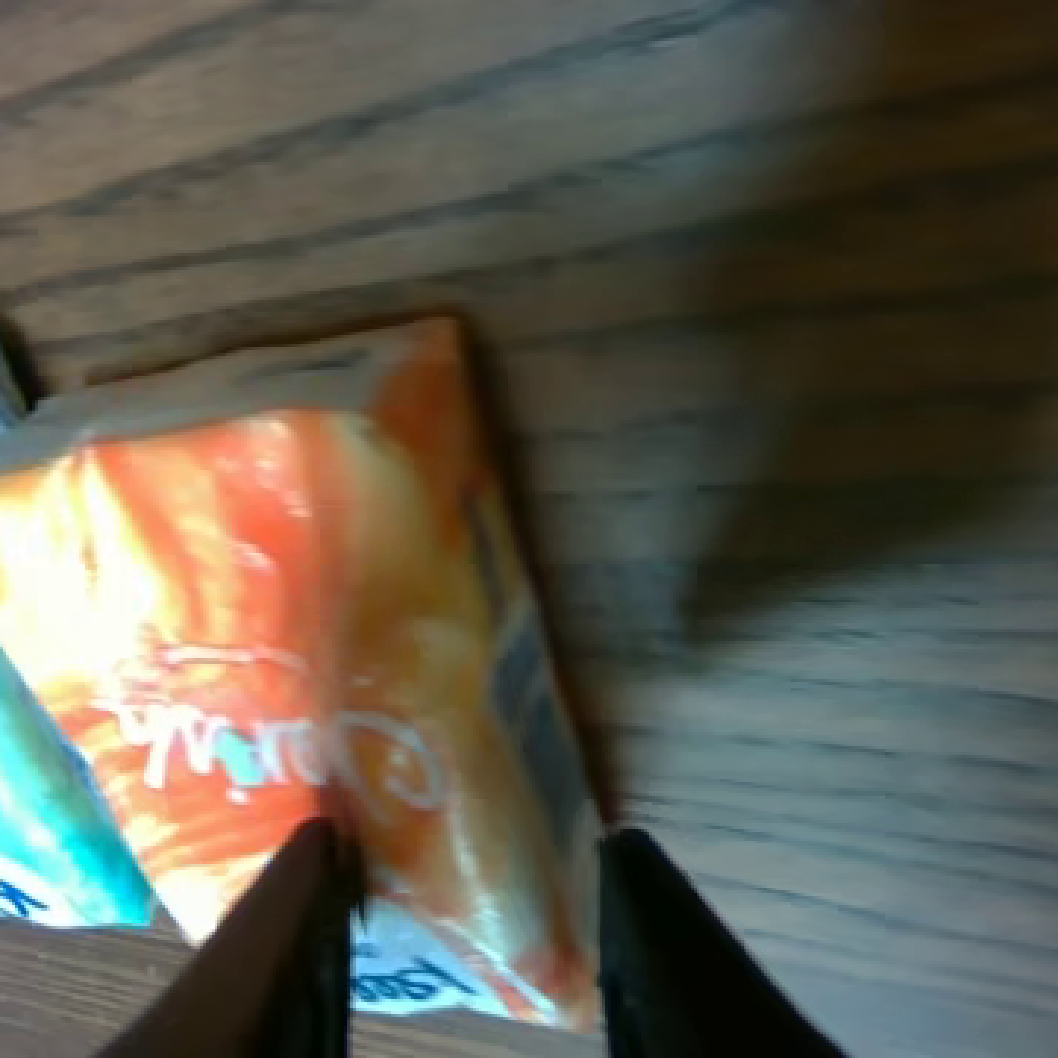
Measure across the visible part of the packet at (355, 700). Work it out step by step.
Actual span ≈ 4.8 cm
Opposite edges: (99, 775), (542, 646)
Span in the image = √((542 - 99)² + (775 - 646)²) = 461 px
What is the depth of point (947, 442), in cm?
8.5
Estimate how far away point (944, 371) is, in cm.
8.2
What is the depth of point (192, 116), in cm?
9.1
